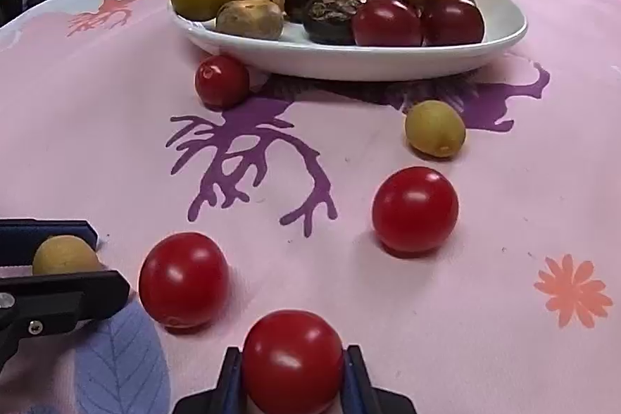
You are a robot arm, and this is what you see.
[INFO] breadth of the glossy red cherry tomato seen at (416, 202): 30 mm
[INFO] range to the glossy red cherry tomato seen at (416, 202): 142 mm
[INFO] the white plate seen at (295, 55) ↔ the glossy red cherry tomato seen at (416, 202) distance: 103 mm
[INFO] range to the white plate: 196 mm
